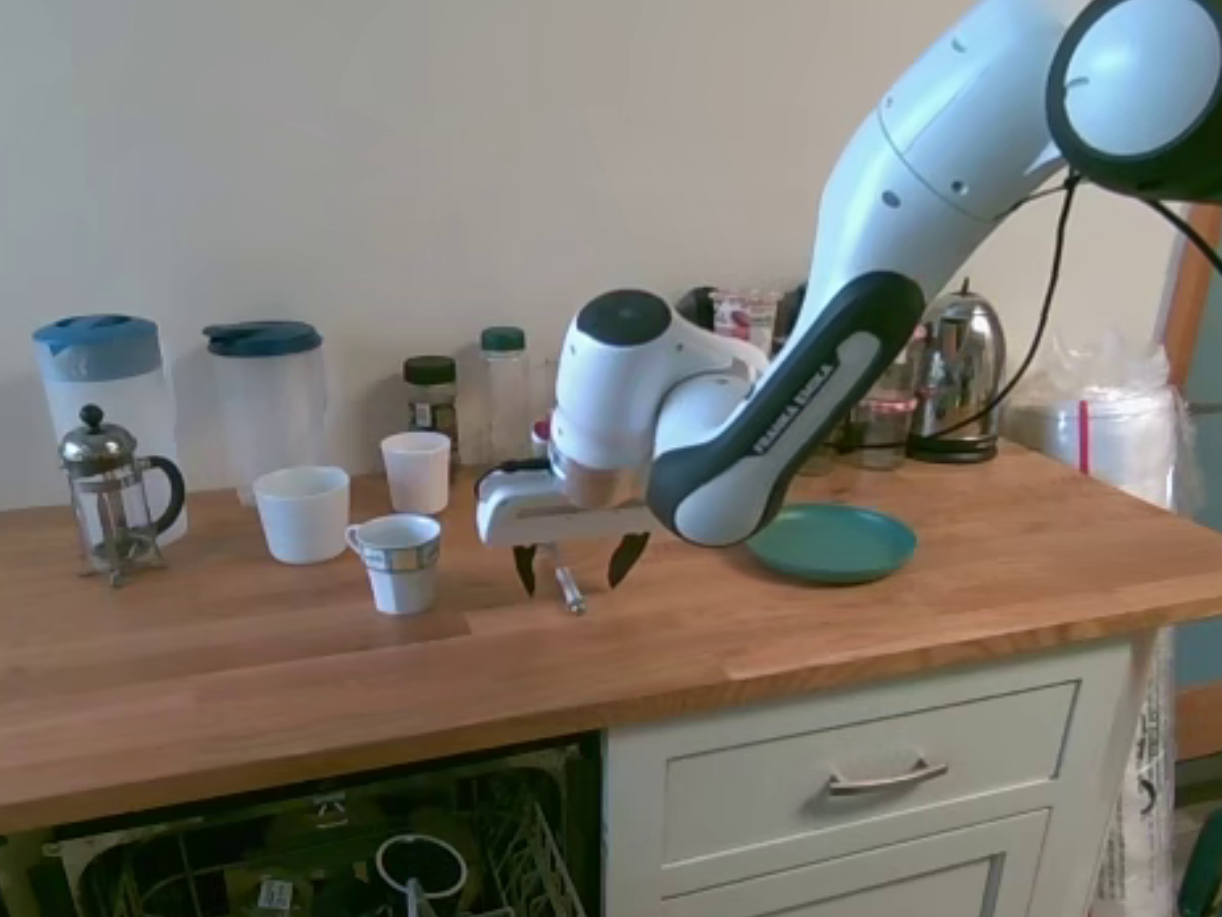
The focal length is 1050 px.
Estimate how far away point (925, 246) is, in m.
0.634
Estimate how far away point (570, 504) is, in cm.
92.3
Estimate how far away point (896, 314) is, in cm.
64.4
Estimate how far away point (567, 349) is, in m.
0.798
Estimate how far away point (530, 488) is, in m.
0.896
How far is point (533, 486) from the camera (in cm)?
89.8
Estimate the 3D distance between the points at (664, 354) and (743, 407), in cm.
9.6
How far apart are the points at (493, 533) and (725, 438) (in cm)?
28.0
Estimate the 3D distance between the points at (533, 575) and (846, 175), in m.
0.486
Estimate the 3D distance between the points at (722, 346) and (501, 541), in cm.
26.9
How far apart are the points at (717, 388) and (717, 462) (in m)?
0.086
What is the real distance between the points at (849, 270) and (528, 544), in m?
0.417
